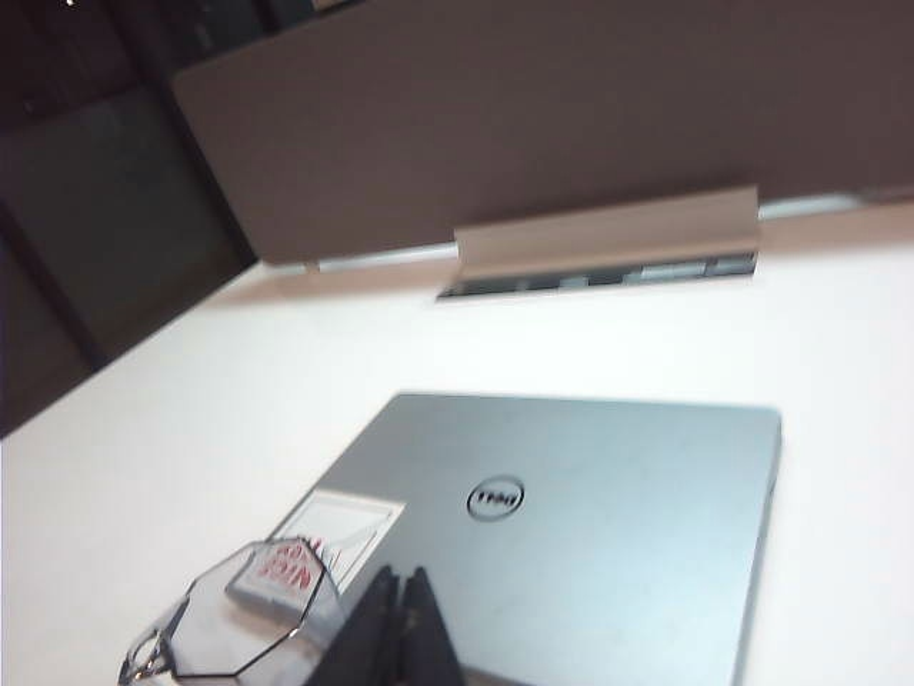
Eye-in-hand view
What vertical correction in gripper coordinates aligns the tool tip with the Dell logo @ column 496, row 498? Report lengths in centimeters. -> down 23.8 cm
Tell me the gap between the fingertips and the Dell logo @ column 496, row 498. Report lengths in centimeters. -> 35.1 cm
